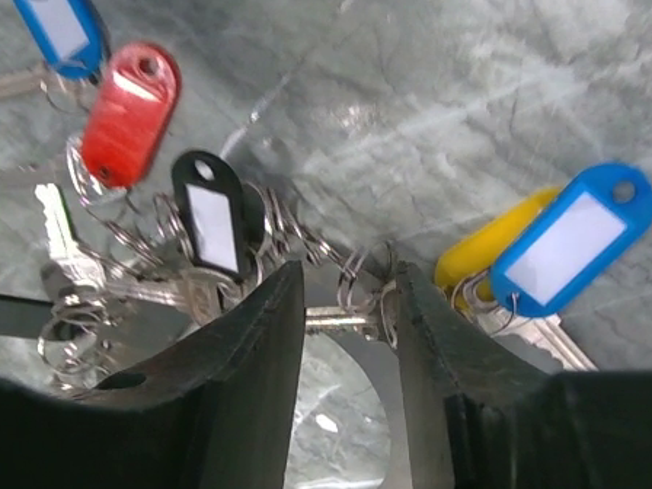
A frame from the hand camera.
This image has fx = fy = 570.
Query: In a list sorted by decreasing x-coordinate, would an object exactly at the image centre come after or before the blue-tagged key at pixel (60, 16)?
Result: Before.
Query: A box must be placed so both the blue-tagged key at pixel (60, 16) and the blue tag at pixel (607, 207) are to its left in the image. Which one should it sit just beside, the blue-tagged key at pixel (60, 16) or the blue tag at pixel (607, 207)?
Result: The blue tag.
